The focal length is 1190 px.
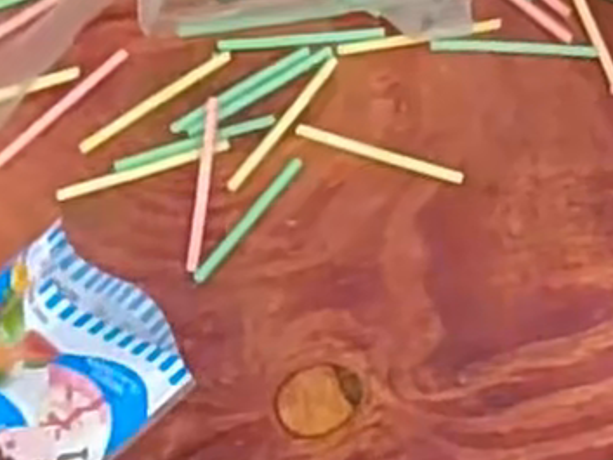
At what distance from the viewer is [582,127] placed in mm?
438

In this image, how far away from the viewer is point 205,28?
0.426 metres

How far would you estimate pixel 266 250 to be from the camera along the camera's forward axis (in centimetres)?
42.4

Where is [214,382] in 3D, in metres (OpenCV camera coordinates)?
(-0.032, 0.053, 0.417)

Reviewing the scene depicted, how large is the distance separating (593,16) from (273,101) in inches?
4.90

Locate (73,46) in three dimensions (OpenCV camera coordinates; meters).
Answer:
(-0.082, -0.065, 0.421)

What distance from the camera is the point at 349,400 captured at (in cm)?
42.1

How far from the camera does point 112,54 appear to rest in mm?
425

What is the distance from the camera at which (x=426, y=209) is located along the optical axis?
1.407ft

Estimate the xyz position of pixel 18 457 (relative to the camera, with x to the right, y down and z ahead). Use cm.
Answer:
(-7.4, 5.8, 31.2)

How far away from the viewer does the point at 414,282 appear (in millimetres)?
427

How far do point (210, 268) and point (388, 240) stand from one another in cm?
6.4

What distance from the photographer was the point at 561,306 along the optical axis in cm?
42.8

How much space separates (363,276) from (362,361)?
0.099 feet

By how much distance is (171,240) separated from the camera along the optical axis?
420mm
